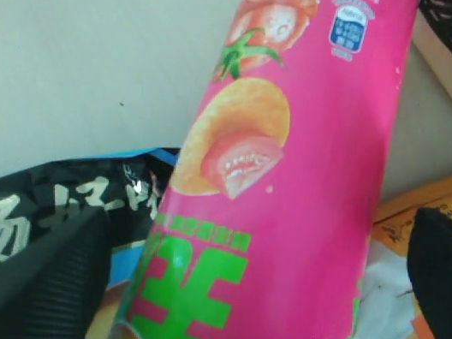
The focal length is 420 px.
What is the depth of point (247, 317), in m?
0.095
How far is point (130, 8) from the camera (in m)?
0.198
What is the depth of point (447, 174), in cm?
18.4
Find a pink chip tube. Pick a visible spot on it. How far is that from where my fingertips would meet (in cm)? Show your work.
Where the fingertips would meet: at (265, 235), depth ~ 12.0 cm
Pink chip tube: at (286, 176), depth ~ 10.4 cm
Forward = object depth - fingertip depth = 10.4 - 12.0 = -1.6 cm
Right of the fingertips ~ 0.5 cm
Down from the fingertips ~ -1.9 cm
Distance = sqrt(forward**2 + right**2 + down**2) = sqrt((-1.6)**2 + 0.5**2 + (-1.9)**2) = 2.5 cm
